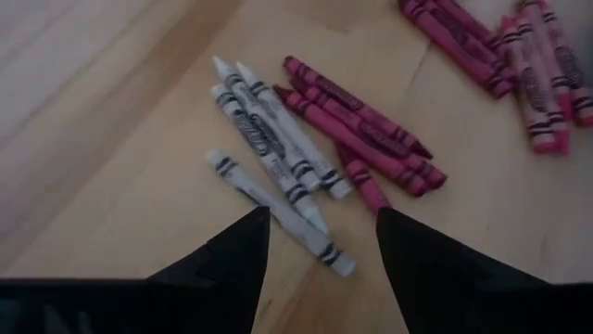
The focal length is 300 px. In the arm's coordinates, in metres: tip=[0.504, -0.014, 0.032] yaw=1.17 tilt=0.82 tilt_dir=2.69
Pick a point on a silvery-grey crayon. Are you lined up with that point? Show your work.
Silvery-grey crayon: pixel (301, 231)
Where the gripper would land if lowered straight down: (319, 237)
Error right in the picture ≈ -0.008 m
Error up in the picture ≈ 0.002 m
Picture right, in the arm's axes = (cos(yaw), sin(yaw)) = (cos(1.17), sin(1.17)) = (0.390, 0.921)
Picture up, in the arm's axes = (-sin(yaw), cos(yaw)) = (-0.921, 0.390)
Move = error right × picture right + error up × picture up = -0.008 × (0.390, 0.921) + 0.002 × (-0.921, 0.390) = (-0.005, -0.007) m
Goal = tip + move = (0.504, -0.014) + (-0.005, -0.007) = (0.499, -0.021) m
Distance to move = √((-0.005)² + (-0.007)²) = 0.009 m
Lined up (within 0.02 m)? 0.009 < 0.02, so yes
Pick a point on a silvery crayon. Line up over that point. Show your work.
Silvery crayon: pixel (334, 184)
Where the gripper would land if lowered straight down: (319, 237)
Error right in the picture ≈ 0.007 m
Error up in the picture ≈ 0.024 m
Picture right, in the arm's axes = (cos(yaw), sin(yaw)) = (cos(1.17), sin(1.17)) = (0.390, 0.921)
Picture up, in the arm's axes = (-sin(yaw), cos(yaw)) = (-0.921, 0.390)
Move = error right × picture right + error up × picture up = 0.007 × (0.390, 0.921) + 0.024 × (-0.921, 0.390) = (-0.019, 0.016) m
Goal = tip + move = (0.504, -0.014) + (-0.019, 0.016) = (0.485, 0.002) m
Distance to move = √((-0.019)² + 0.016²) = 0.025 m
Lined up to begin with (within 0.02 m)? 0.025 ≥ 0.02, so no
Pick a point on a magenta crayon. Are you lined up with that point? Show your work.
Magenta crayon: pixel (400, 174)
Where the gripper would land if lowered straight down: (319, 237)
Error right in the picture ≈ 0.038 m
Error up in the picture ≈ 0.028 m
Picture right, in the arm's axes = (cos(yaw), sin(yaw)) = (cos(1.17), sin(1.17)) = (0.390, 0.921)
Picture up, in the arm's axes = (-sin(yaw), cos(yaw)) = (-0.921, 0.390)
Move = error right × picture right + error up × picture up = 0.038 × (0.390, 0.921) + 0.028 × (-0.921, 0.390) = (-0.011, 0.046) m
Goal = tip + move = (0.504, -0.014) + (-0.011, 0.046) = (0.493, 0.032) m
Distance to move = √((-0.011)² + 0.046²) = 0.047 m
Lined up (within 0.02 m)? 0.047 ≥ 0.02, so no
